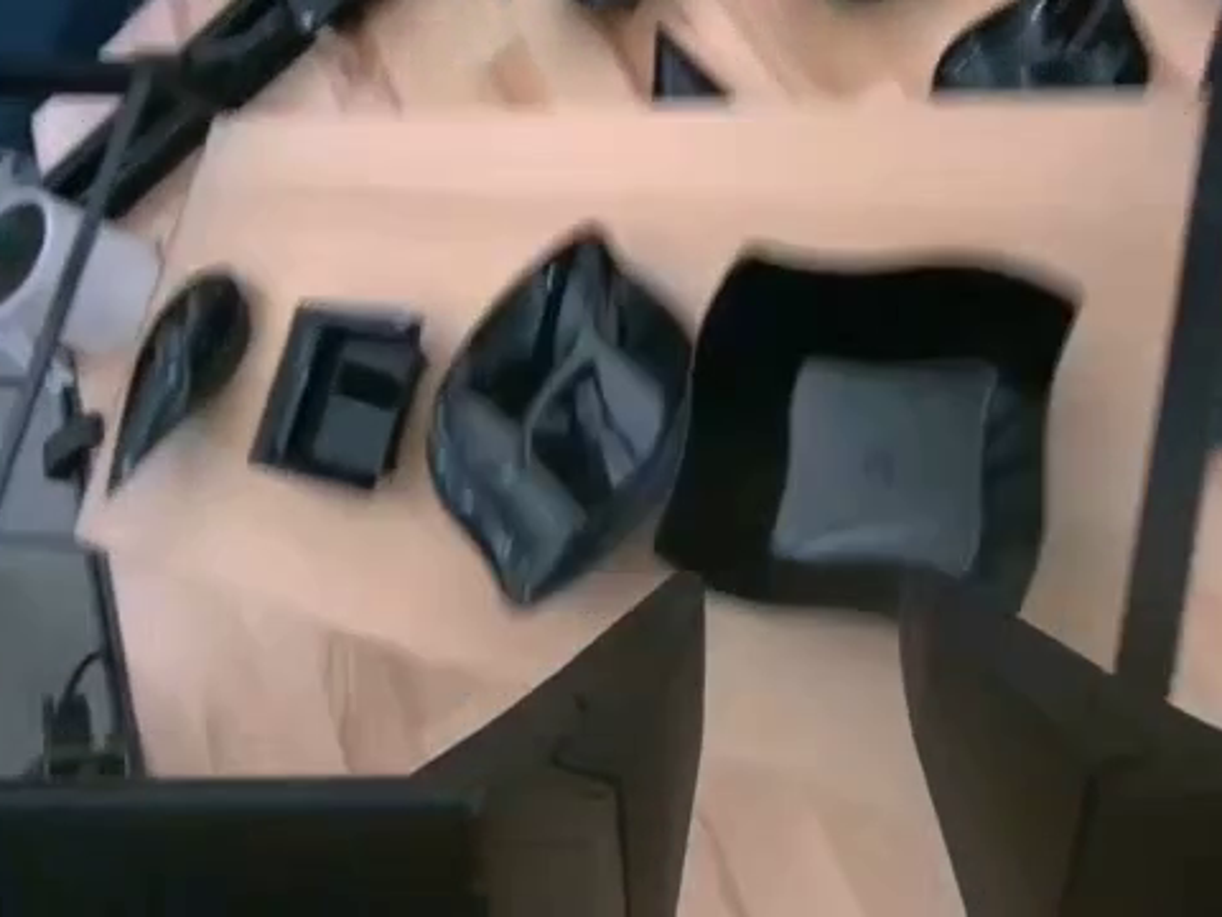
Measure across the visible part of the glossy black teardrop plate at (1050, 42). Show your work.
Actual size ≈ 8.2 cm
Edge pixels: (946, 48), (1142, 40)
Size in the image = √((1142 − 946)² + (48 − 40)²) = 196 px
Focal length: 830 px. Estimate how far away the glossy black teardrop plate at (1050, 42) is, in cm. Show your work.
Depth = focal length × actual size ÷ size in the image = 830 × 8.2 ÷ 196 = 34.7 cm
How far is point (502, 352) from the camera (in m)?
0.242
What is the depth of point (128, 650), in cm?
53.0
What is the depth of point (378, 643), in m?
0.273
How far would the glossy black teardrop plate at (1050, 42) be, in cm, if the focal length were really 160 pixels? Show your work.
Depth = focal length × actual size ÷ size in the image = 160 × 8.2 ÷ 196 = 6.7 cm
